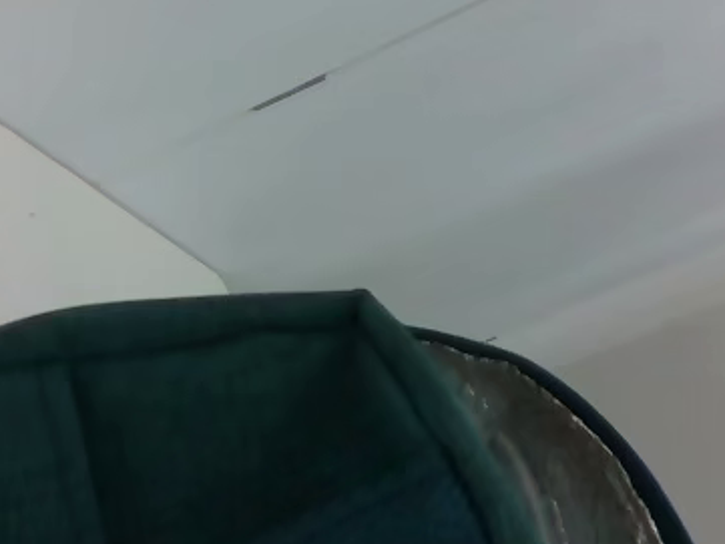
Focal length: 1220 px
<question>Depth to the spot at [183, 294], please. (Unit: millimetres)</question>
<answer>approximately 774 mm</answer>
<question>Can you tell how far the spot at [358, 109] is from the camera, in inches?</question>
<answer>approximately 27.0 in</answer>
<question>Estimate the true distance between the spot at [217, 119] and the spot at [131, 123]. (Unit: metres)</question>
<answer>approximately 0.049 m</answer>
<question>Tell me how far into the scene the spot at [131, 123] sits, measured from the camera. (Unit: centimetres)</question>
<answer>approximately 61.8 cm</answer>
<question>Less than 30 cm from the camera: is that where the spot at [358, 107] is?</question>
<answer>no</answer>
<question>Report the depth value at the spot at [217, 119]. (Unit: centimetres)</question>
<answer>approximately 64.3 cm</answer>
